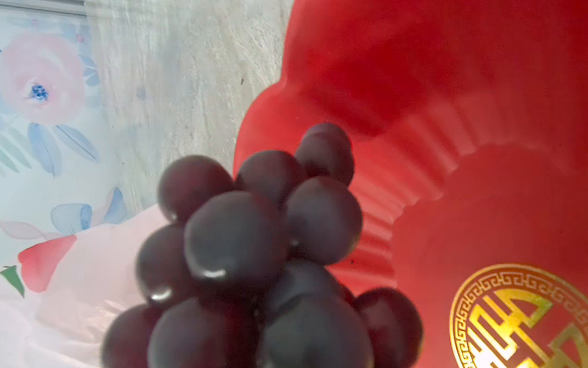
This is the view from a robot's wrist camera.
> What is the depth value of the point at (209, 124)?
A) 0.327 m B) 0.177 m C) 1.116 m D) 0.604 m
A
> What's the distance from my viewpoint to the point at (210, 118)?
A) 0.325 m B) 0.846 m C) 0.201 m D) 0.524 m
A
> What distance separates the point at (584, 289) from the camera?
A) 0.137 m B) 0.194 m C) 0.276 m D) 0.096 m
D
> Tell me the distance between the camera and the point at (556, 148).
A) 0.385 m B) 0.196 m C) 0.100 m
C
